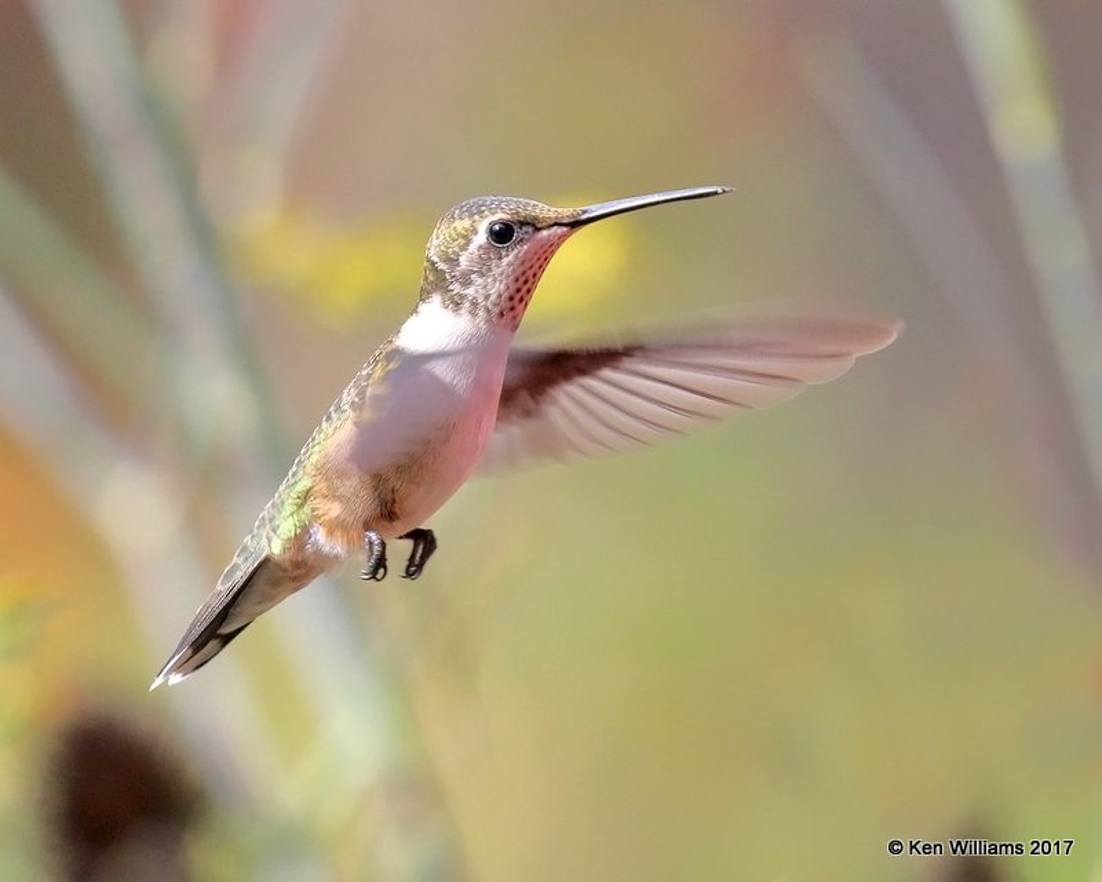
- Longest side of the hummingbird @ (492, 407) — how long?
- 8.6 cm.
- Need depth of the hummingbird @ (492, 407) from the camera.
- 21.0 cm.
